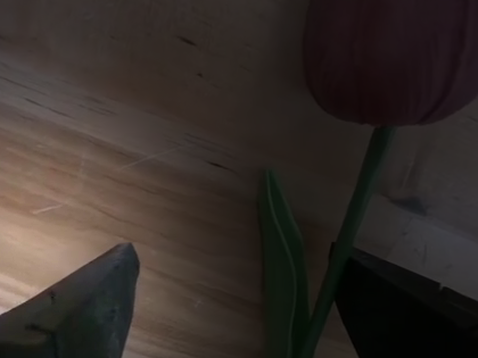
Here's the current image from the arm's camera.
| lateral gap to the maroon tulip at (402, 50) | Right by 29 mm |
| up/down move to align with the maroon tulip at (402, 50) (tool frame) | Up by 57 mm |
